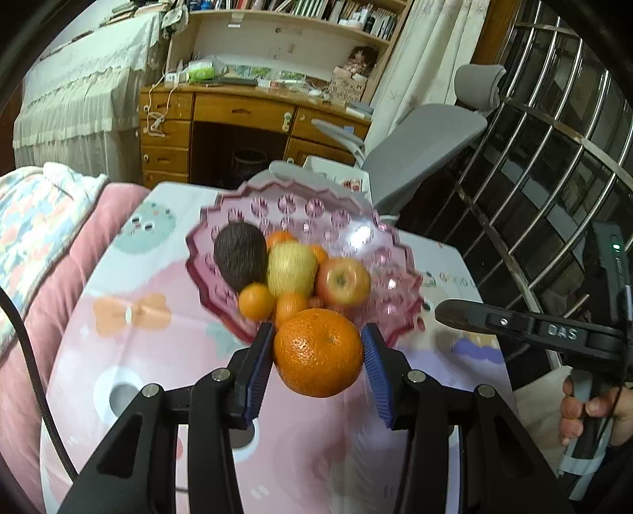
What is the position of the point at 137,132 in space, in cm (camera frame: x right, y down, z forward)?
(-96.6, -74.1, 90.4)

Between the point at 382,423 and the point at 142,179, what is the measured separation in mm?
1643

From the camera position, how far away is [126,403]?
0.15 m

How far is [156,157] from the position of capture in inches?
40.36

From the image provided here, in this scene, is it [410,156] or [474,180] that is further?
[474,180]

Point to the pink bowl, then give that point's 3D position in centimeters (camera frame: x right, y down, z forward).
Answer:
(400, 253), at (11.7, -2.0, 32.3)

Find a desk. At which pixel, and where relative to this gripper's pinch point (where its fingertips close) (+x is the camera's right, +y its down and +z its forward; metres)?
(237,119), offset (-0.359, -0.726, 0.805)

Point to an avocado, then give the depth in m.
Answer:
(240, 255), 0.225 m

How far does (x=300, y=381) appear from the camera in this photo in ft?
0.31

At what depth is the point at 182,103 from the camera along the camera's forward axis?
832mm

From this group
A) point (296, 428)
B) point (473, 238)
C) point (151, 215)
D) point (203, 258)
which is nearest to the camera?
point (296, 428)

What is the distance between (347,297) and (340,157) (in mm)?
1012

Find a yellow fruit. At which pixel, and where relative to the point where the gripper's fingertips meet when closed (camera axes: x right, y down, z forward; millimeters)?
(292, 269), offset (-23, -34, 114)

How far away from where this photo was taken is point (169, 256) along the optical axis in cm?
28.8

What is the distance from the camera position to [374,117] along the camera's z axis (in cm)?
86.0

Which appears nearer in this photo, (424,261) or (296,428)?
(296,428)

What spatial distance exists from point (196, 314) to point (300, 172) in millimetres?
359

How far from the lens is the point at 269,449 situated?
178mm

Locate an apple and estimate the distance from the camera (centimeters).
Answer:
(343,282), 26.3 centimeters

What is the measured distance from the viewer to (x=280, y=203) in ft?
1.15

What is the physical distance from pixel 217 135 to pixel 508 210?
151.4cm

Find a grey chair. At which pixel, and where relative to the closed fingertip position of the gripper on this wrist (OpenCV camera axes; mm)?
(427, 138), offset (305, -386, 413)

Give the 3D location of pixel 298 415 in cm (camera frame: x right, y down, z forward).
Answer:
(-1.7, 14.5, 20.9)
